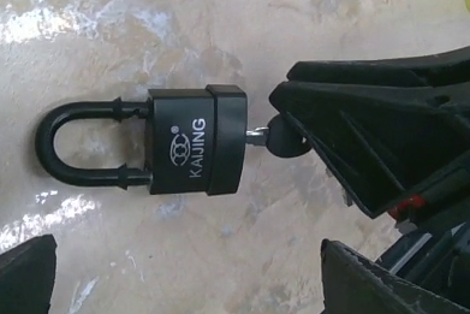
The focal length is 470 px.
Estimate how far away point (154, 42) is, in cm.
25.3
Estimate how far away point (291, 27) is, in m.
0.329
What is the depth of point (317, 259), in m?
0.364
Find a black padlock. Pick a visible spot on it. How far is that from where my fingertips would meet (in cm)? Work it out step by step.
Where the fingertips would meet: at (186, 247), depth ≈ 14.8 cm
Black padlock: at (195, 126), depth ≈ 22.9 cm
Ahead = object depth − fingertip depth = 22.9 − 14.8 = 8.1 cm
Right of the fingertips ≈ 0.0 cm
Down from the fingertips ≈ -4.5 cm
Straight-line distance = √(ahead² + right² + down²) = √(8.1² + 0.0² + (-4.5)²) = 9.3 cm
